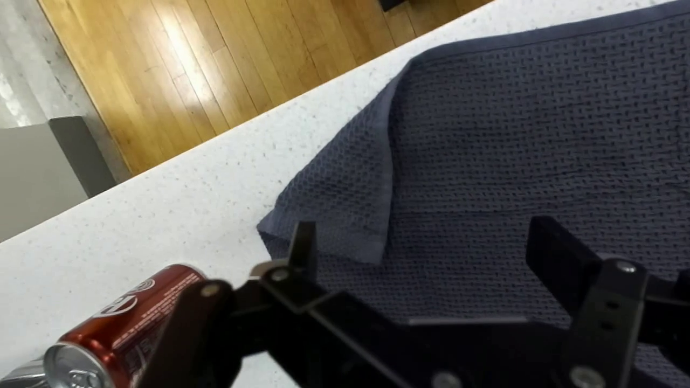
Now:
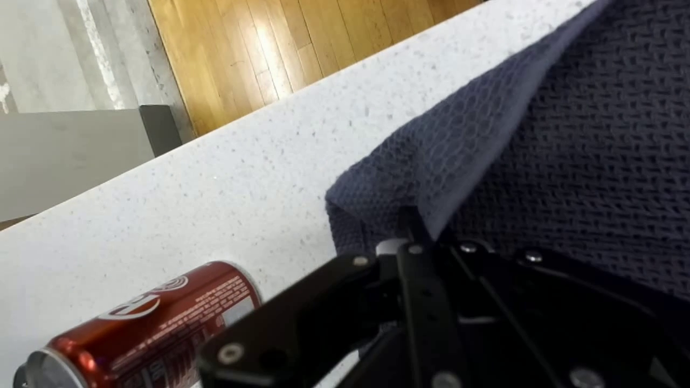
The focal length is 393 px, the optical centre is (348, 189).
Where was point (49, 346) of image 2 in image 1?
[62, 340]
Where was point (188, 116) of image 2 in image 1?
[105, 126]
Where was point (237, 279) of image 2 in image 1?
[193, 275]
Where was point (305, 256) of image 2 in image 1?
[243, 251]
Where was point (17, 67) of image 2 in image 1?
out of view
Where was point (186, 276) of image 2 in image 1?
[152, 278]
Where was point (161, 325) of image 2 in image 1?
[143, 315]
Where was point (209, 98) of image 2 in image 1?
[126, 106]
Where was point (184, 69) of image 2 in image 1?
[94, 78]
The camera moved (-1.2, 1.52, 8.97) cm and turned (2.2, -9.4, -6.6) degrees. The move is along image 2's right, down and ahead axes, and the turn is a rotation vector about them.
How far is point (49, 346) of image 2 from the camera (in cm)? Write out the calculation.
Same point in image 1: (62, 340)
Lens distortion: small
With the camera's turn undone = (62, 340) rotated by (-2.2, 9.4, 6.6) degrees = (134, 314)
Disparity in x = 134 - 49 = 85 px
Pixels from centre = 134 - 348 = -214 px
Depth = (focal length * move right - pixels from centre * move ahead) / disparity = (393 * (-1.2) - (-214) * 8.97) / 85 = (-471.6 - (-1919.58)) / 85 = 1447.98 / 85 = 17.0 cm
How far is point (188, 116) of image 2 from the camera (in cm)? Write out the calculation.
Same point in image 1: (105, 126)
Lens distortion: small
With the camera's turn undone = (105, 126) rotated by (-2.2, 9.4, 6.6) degrees = (195, 124)
Disparity in y = 124 - 116 = 8 px, too small to triangulate
Estimated depth ~ 145.7 cm
